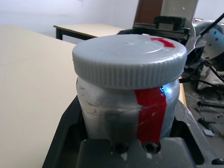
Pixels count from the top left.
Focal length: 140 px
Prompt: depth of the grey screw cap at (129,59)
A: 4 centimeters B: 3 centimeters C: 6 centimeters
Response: C: 6 centimeters

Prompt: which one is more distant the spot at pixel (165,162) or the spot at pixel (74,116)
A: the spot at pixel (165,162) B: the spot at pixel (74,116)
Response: B: the spot at pixel (74,116)

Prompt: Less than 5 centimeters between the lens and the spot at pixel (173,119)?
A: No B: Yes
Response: A: No

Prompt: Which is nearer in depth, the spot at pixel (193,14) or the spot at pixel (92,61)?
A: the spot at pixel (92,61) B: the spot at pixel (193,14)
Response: A: the spot at pixel (92,61)

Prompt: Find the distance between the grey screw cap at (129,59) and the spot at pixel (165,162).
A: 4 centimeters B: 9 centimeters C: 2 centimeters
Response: A: 4 centimeters

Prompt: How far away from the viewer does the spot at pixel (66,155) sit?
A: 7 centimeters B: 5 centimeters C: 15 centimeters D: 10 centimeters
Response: A: 7 centimeters

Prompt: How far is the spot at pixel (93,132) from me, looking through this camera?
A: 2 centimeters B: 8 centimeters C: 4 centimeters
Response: B: 8 centimeters

